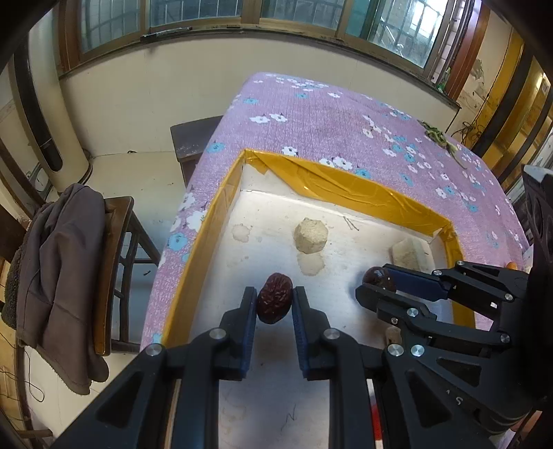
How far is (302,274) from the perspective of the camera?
6.00 inches

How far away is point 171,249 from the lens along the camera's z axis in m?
0.153

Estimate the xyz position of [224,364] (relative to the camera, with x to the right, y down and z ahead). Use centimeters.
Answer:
(-1.8, 4.6, 6.5)

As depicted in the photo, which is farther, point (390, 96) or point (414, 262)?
point (390, 96)

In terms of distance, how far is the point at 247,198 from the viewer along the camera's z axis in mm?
179

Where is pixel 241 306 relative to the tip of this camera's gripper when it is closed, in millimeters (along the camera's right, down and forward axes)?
(-15, -2, -32)

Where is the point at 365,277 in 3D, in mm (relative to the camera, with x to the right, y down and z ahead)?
(66, 28, 140)

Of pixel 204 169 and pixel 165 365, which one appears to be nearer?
pixel 165 365

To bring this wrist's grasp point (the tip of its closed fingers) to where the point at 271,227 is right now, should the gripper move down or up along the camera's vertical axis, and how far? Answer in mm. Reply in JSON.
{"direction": "up", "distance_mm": 43}

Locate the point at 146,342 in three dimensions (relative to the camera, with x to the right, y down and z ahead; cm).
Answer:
(-8.6, 7.1, 11.2)

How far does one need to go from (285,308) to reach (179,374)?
0.066m

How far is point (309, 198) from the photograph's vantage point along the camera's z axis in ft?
0.605

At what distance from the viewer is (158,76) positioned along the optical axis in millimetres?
807

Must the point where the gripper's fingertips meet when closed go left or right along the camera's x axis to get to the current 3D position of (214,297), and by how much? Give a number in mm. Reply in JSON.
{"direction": "left", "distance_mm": 38}

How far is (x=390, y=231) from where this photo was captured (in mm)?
192

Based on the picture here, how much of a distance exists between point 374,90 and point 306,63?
1.354ft

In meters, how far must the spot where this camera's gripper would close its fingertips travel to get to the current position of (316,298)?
0.035

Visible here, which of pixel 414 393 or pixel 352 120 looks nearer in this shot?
pixel 414 393

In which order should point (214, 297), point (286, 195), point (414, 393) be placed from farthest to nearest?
point (286, 195)
point (214, 297)
point (414, 393)

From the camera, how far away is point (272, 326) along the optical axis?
12.9 cm

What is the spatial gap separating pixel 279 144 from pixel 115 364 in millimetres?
1056

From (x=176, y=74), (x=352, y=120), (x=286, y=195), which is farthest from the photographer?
(x=176, y=74)

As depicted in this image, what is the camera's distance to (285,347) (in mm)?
123

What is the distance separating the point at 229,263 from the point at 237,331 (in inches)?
2.76

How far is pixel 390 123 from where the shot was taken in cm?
36.9

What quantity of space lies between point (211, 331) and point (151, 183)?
1.370m
